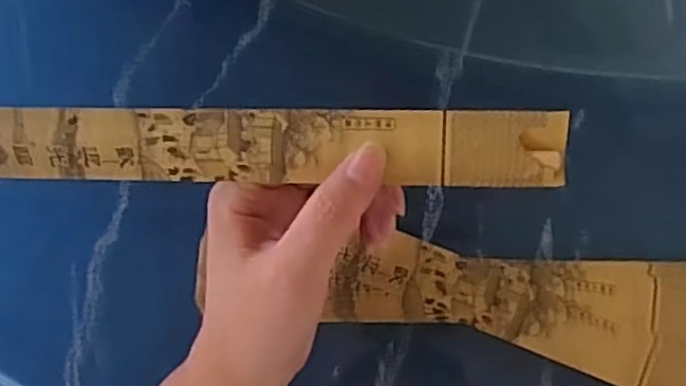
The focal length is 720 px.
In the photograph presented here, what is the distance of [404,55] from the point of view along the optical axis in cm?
38.9

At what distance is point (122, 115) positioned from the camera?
0.28m

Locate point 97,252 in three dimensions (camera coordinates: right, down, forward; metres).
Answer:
(-0.129, 0.031, 0.377)

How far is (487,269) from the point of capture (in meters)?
0.35

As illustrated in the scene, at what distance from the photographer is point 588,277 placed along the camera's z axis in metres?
0.35

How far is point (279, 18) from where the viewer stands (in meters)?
0.40

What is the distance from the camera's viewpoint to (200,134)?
275 mm

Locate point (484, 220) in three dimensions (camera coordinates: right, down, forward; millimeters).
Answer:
(72, 14, 368)

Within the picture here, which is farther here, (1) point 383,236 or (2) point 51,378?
(2) point 51,378

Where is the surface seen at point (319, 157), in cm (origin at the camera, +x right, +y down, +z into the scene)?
(-0.9, -1.3, 27.1)

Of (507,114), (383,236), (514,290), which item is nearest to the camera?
(507,114)

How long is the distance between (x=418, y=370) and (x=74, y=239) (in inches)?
18.08

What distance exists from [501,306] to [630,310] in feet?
0.20

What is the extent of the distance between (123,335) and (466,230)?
0.614 ft

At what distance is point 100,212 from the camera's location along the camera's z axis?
377 mm

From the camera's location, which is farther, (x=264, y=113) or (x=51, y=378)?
(x=51, y=378)

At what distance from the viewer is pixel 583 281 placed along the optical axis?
0.35 m

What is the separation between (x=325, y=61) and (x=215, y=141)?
13.5 cm

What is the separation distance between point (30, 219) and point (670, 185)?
332 mm

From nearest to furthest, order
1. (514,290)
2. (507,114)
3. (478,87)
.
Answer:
1. (507,114)
2. (514,290)
3. (478,87)

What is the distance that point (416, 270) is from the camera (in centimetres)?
35.0

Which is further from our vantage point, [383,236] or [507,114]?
[383,236]

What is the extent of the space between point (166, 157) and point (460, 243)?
16.3 cm
